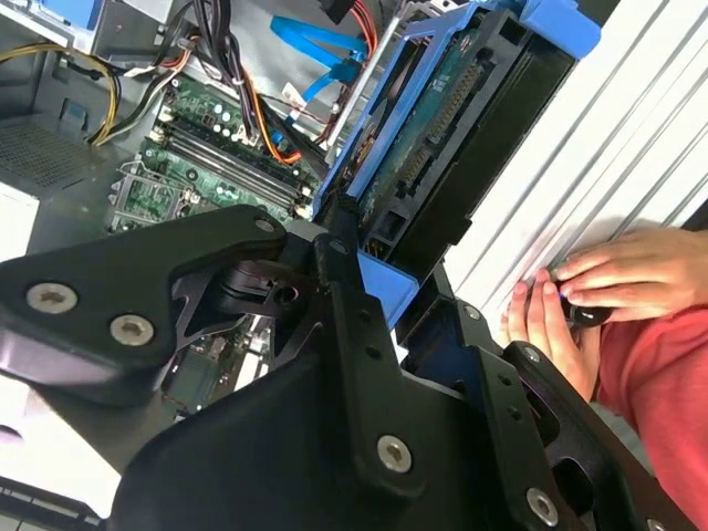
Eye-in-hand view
- Give me the range from the camera to the surface at (540, 32).
- Roughly 10.1 cm.
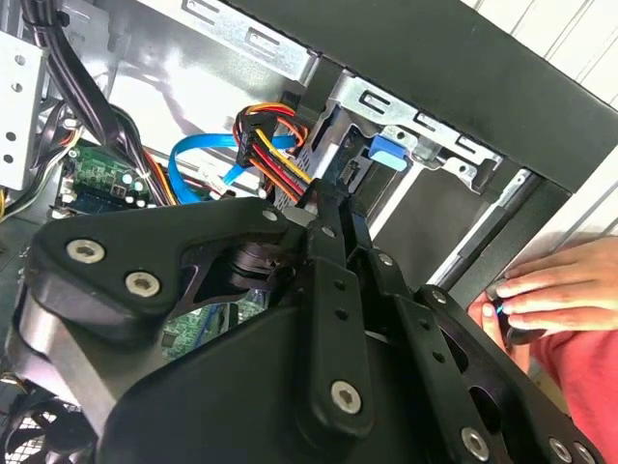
- Give me the range from the camera to the surface at (580, 86).
- Roughly 14.7 cm.
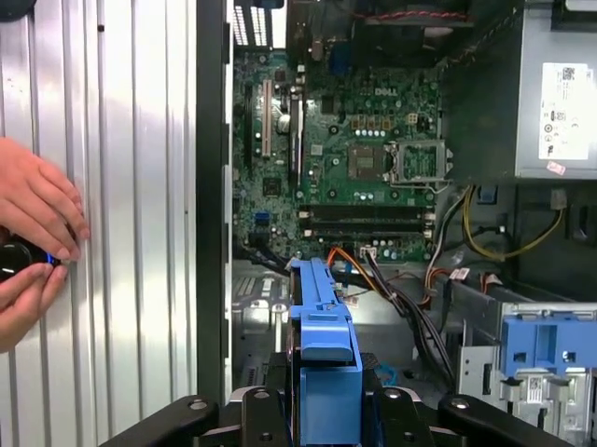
- Give me the range from the camera to the surface at (235, 338).
- Roughly 46.0 cm.
